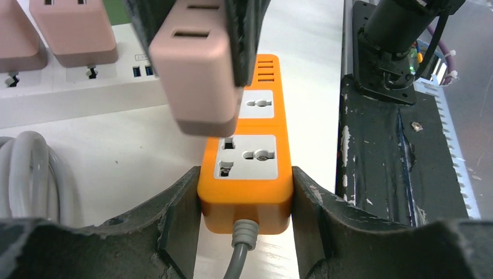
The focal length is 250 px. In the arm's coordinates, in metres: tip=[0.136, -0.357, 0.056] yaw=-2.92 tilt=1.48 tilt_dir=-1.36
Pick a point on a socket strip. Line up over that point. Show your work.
Socket strip: pixel (245, 179)
Spot straight below the gripper: (247, 171)
Offset right in the picture: about -0.003 m
Offset up in the picture: about -0.015 m
Picture right, in the arm's axes = (cos(yaw), sin(yaw)) = (cos(-2.92), sin(-2.92)) = (-0.976, -0.220)
Picture up, in the arm's axes = (-sin(yaw), cos(yaw)) = (0.220, -0.976)
Move = offset right * picture right + offset up * picture up = -0.003 * (-0.976, -0.220) + (-0.015) * (0.220, -0.976) = (0.000, 0.015) m
Target = tip + move = (0.136, -0.357) + (0.000, 0.015) = (0.136, -0.342) m
Length of the move = sqrt(0.000^2 + 0.015^2) = 0.015 m
Already lined up (within 0.02 m)? 0.015 < 0.02, so yes
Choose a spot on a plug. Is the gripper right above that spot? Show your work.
Plug: pixel (72, 20)
Spot straight below the gripper: (247, 171)
Offset right in the picture: about -0.119 m
Offset up in the picture: about 0.087 m
Picture right, in the arm's axes = (cos(yaw), sin(yaw)) = (cos(-2.92), sin(-2.92)) = (-0.976, -0.220)
Picture up, in the arm's axes = (-sin(yaw), cos(yaw)) = (0.220, -0.976)
Move = offset right * picture right + offset up * picture up = -0.119 * (-0.976, -0.220) + 0.087 * (0.220, -0.976) = (0.135, -0.059) m
Target = tip + move = (0.136, -0.357) + (0.135, -0.059) = (0.271, -0.416) m
Length of the move = sqrt(0.135^2 + (-0.059)^2) = 0.147 m
Lined up (within 0.02 m)? 0.147 >= 0.02, so no
